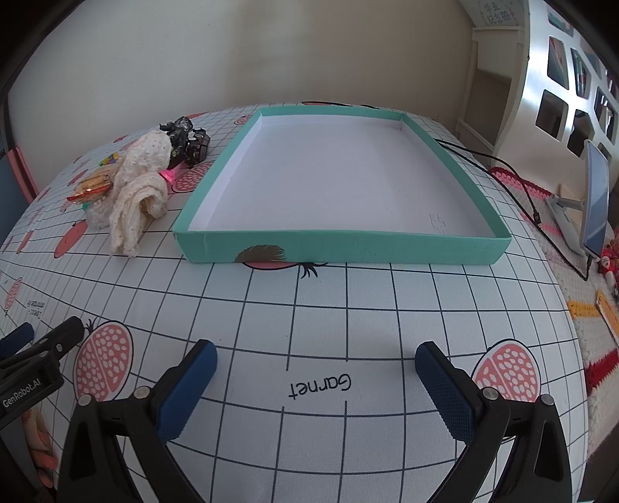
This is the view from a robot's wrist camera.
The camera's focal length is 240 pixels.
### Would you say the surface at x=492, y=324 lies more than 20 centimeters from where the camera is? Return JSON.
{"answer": false}

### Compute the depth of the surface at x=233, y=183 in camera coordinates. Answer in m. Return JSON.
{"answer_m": 0.207}

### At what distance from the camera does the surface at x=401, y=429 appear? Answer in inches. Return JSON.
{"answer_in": 3.5}

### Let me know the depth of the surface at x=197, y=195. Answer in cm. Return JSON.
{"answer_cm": 15.2}

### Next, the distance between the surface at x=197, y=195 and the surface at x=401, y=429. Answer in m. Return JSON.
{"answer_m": 0.193}

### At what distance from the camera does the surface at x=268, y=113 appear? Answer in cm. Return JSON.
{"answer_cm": 30.5}

